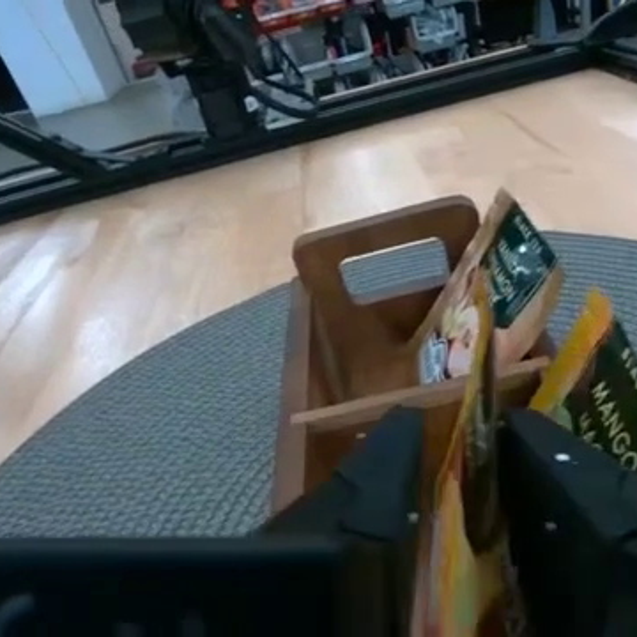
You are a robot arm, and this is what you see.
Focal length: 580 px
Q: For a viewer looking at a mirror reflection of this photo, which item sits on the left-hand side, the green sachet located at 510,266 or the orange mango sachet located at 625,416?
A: The orange mango sachet
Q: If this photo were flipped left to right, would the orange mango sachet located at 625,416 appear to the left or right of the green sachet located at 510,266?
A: Left
